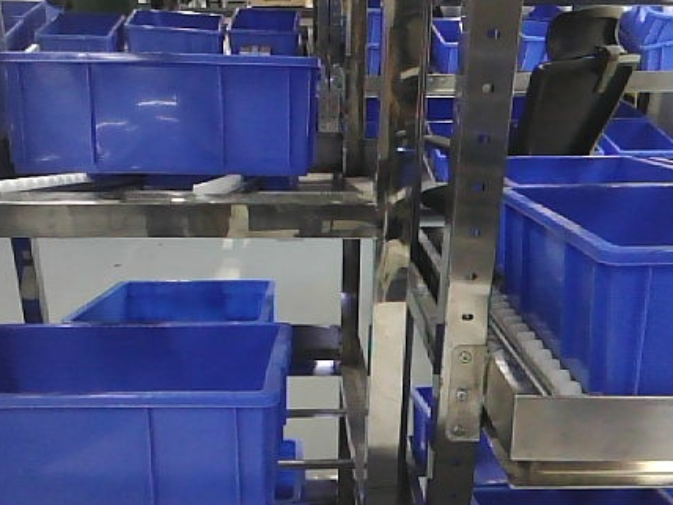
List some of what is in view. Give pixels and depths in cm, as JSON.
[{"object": "blue bin behind", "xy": [169, 299], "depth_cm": 161.5}]
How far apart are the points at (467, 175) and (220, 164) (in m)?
0.498
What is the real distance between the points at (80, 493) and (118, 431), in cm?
9.5
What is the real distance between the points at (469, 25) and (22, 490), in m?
0.709
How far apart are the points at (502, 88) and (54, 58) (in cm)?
70.5
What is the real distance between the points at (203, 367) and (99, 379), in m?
0.164
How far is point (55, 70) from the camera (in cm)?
113.8
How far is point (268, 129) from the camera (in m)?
1.161
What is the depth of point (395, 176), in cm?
76.8
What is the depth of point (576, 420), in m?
0.768
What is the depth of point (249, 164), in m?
1.172
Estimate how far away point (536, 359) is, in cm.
95.1
